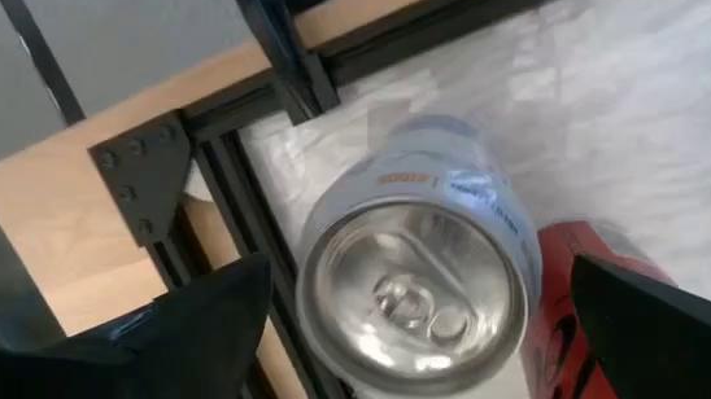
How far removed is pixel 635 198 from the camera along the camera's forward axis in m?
0.200

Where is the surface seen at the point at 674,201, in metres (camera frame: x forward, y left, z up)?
(0.196, -0.154, -0.001)

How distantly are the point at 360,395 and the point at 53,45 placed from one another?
1492 mm

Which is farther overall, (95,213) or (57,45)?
(57,45)

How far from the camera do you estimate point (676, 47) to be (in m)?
0.179

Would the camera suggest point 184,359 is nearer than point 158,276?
Yes

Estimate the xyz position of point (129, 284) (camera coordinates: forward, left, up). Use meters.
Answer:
(0.291, 0.155, -0.058)

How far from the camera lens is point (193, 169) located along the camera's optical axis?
0.752 feet

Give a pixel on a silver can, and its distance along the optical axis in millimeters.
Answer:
(415,268), 102 millimeters

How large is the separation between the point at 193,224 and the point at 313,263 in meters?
0.178

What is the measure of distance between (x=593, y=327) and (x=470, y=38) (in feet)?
0.491

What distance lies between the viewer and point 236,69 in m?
0.216

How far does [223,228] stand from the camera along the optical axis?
0.258 metres

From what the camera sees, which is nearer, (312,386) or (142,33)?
(312,386)

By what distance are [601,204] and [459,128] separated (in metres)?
0.081

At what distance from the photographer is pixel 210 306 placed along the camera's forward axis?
77mm

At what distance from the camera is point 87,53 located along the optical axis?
4.173 feet

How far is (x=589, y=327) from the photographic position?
93mm
